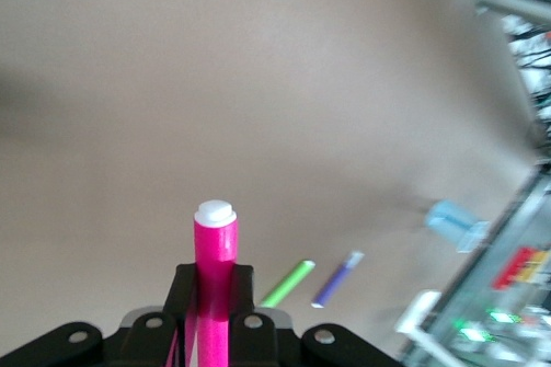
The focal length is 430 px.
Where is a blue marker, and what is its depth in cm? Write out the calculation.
Pixel: (352, 261)
Edges: (314, 307), (358, 252)
Size in pixels = sqrt((358 - 314)^2 + (307 - 252)^2) = 70 px
Real size: about 13.8 cm
Distance from the camera = focal length * real size / size in pixels = 430 * 13.8 / 70 = 84.8 cm
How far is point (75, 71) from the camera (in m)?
0.305
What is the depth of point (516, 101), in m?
0.994
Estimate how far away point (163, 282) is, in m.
0.491
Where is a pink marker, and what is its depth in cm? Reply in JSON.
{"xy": [216, 224], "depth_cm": 14.3}
